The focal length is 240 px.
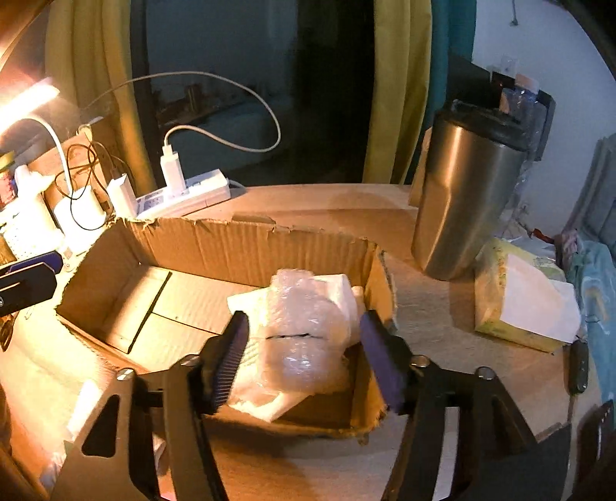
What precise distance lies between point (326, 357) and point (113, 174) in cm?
34.5

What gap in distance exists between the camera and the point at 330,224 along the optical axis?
0.29 m

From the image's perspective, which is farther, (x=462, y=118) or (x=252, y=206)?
(x=252, y=206)

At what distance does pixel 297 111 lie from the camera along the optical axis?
641mm

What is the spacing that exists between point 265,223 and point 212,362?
114 millimetres

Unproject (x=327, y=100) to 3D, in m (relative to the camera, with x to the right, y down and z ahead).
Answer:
(0.073, -0.484, 0.644)

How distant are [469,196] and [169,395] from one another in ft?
0.71

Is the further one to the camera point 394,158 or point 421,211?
point 394,158

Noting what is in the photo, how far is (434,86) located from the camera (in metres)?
0.56

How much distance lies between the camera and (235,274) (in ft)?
0.68

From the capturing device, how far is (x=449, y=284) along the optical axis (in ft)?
0.69

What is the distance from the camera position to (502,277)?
14.8 centimetres

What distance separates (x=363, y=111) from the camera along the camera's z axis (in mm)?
688

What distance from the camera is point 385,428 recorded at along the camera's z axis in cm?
12.4

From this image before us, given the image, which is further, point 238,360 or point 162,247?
point 162,247

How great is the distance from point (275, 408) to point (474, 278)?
0.24 m

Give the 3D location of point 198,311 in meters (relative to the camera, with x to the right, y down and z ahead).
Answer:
(-0.096, 0.054, 0.195)
